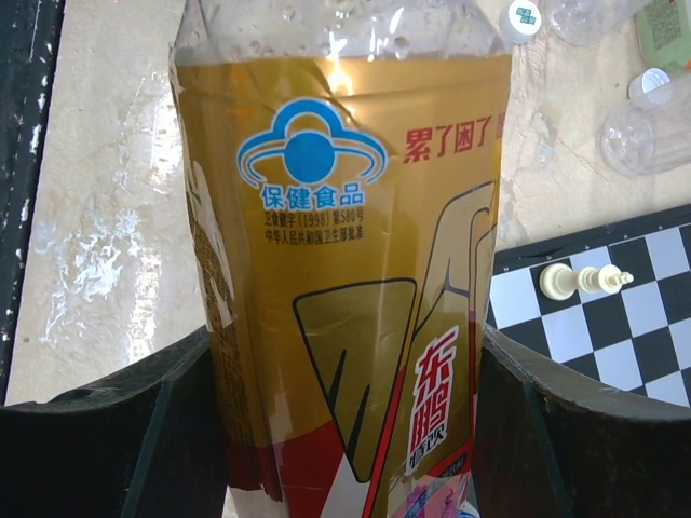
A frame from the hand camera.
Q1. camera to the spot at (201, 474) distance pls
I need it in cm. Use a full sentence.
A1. Along the camera's viewing axis, the spot at (201, 474) is 9.9 centimeters out.

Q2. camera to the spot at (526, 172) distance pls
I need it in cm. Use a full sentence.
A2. Along the camera's viewing axis, the spot at (526, 172) is 32.8 centimeters out.

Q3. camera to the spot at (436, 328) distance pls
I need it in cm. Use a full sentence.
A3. Along the camera's viewing axis, the spot at (436, 328) is 8.5 centimeters out.

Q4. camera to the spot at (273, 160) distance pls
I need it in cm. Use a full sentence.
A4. Along the camera's viewing axis, the spot at (273, 160) is 6.3 centimeters out.

